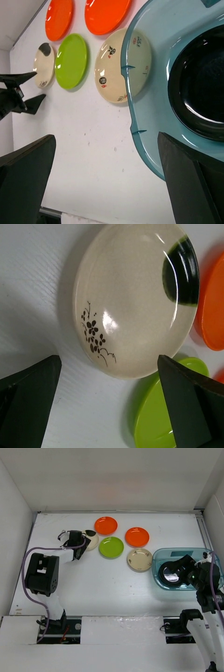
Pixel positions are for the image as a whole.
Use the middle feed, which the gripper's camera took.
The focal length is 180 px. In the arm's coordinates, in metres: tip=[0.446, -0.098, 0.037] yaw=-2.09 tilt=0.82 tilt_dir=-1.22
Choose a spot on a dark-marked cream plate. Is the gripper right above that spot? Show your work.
Dark-marked cream plate: pixel (128, 303)
Going straight down, the gripper lands at: (97, 352)
Error right in the picture ~ 0.037 m
Error up in the picture ~ 0.040 m
Picture right, in the arm's axes = (cos(yaw), sin(yaw)) = (cos(-2.09), sin(-2.09)) = (-0.496, -0.868)
Picture up, in the arm's axes = (-sin(yaw), cos(yaw)) = (0.868, -0.496)
Move = error right * picture right + error up * picture up = 0.037 * (-0.496, -0.868) + 0.040 * (0.868, -0.496) = (0.016, -0.052) m
Target = tip + move = (0.446, -0.098) + (0.016, -0.052) = (0.462, -0.150) m
Length of the move = sqrt(0.016**2 + (-0.052)**2) = 0.054 m
Lined up (within 0.02 m)? 0.054 >= 0.02, so no
